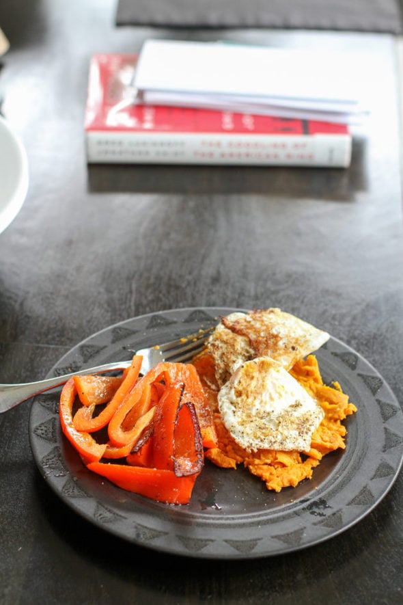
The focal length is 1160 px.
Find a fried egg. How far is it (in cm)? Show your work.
Pixel: (261, 340)
Edge pixels: (208, 347), (326, 332)
Size in pixels = sqrt((326 - 208)^2 + (347 - 332)^2) = 119 px
Physical size: about 8.2 cm
Distance from the camera = focal length * physical size / size in pixels = 1160 * 8.2 / 119 = 79.9 cm
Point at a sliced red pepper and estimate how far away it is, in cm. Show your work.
Pixel: (149, 481)
Edge pixels: (89, 466), (191, 492)
Size in pixels = sqrt((191 - 89)^2 + (492 - 466)^2) = 105 px
Physical size: about 6.5 cm
Distance from the camera = focal length * physical size / size in pixels = 1160 * 6.5 / 105 = 71.8 cm
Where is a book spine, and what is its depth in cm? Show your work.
Pixel: (219, 148)
Edge pixels: (88, 146), (350, 150)
Size in pixels = sqrt((350 - 88)^2 + (150 - 146)^2) = 262 px
Physical size: about 25.0 cm
Distance from the camera = focal length * physical size / size in pixels = 1160 * 25.0 / 262 = 110.7 cm
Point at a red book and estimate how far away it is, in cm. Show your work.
Pixel: (195, 130)
Edge pixels: (87, 111), (349, 154)
Size in pixels = sqrt((349 - 87)^2 + (154 - 111)^2) = 266 px
Physical size: about 25.4 cm
Distance from the camera = focal length * physical size / size in pixels = 1160 * 25.4 / 266 = 110.8 cm
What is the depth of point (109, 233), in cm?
103.2
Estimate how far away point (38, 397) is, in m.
0.783
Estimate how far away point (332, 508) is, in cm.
71.1
